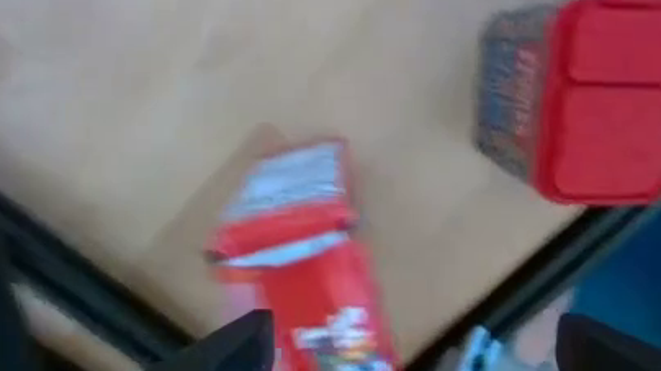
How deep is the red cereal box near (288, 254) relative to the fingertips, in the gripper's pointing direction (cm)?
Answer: 2.6 centimetres
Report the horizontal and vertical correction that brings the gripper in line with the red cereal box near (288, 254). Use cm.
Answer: 2.9 centimetres left; 0.8 centimetres up
